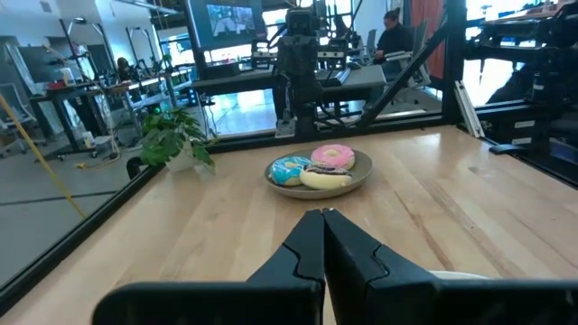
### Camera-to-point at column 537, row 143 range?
662 millimeters

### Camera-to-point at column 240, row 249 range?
374 millimeters

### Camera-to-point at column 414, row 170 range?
510 millimeters

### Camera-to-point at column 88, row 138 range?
3380 millimeters

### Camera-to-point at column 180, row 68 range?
4103 millimeters

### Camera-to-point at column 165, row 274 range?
350 millimeters

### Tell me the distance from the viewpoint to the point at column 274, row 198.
486 millimeters

